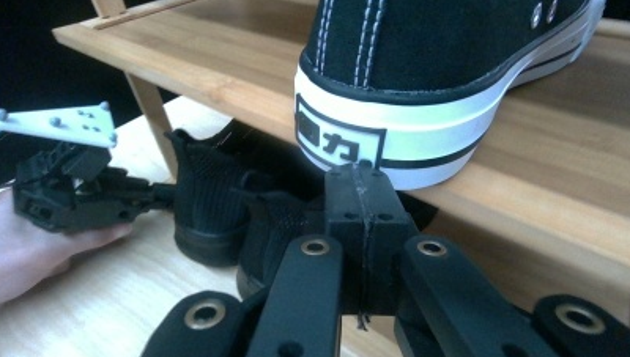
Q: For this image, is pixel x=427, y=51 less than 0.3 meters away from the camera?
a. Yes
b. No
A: a. Yes
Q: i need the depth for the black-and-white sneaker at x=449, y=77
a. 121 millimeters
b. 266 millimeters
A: a. 121 millimeters
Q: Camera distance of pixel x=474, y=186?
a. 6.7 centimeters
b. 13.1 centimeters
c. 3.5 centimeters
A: b. 13.1 centimeters
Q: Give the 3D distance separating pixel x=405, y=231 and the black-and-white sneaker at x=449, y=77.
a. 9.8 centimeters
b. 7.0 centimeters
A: b. 7.0 centimeters
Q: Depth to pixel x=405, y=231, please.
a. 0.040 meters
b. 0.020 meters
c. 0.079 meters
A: c. 0.079 meters
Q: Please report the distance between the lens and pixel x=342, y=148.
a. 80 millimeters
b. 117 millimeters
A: b. 117 millimeters
